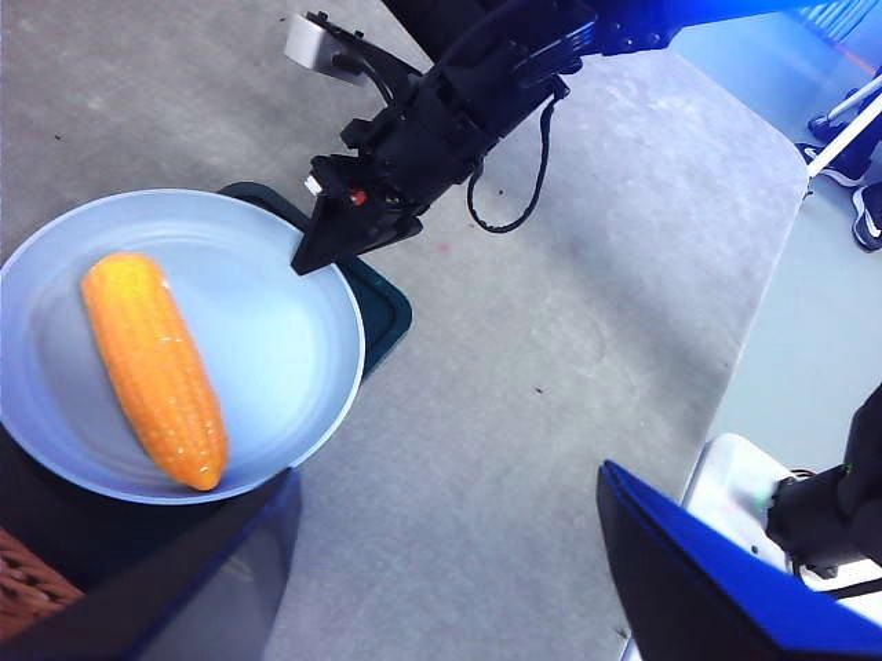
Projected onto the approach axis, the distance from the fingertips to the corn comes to 20.1cm.
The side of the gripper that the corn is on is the left.
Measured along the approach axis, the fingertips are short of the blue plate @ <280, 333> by 27.2cm.
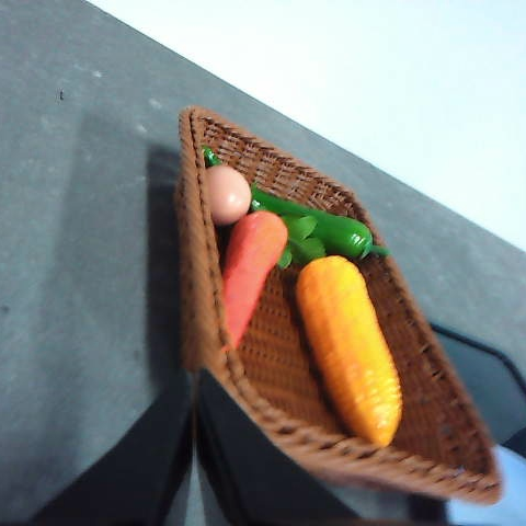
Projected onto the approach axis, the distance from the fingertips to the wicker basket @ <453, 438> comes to 13.9cm.
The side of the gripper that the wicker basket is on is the right.
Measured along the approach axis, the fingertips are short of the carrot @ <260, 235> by 22.2cm.
